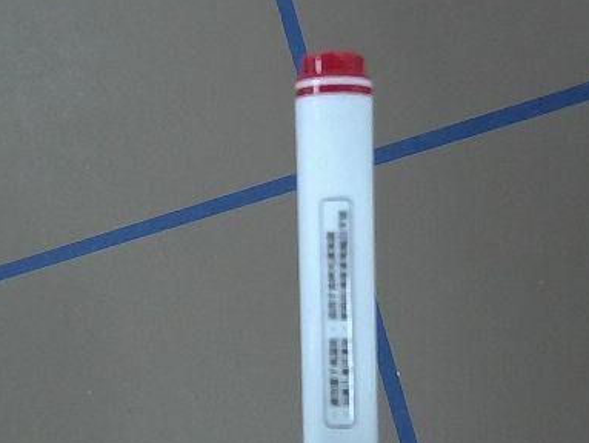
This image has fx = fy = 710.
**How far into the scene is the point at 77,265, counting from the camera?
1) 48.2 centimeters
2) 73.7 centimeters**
1

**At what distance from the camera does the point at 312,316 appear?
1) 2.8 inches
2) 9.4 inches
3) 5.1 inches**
3

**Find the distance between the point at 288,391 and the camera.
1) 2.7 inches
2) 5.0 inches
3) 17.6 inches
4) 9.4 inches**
3

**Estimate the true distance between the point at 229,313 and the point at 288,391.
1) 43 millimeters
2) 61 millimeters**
2

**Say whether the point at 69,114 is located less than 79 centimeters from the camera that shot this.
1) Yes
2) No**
1

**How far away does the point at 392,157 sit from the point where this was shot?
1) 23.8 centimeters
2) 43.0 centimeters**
2

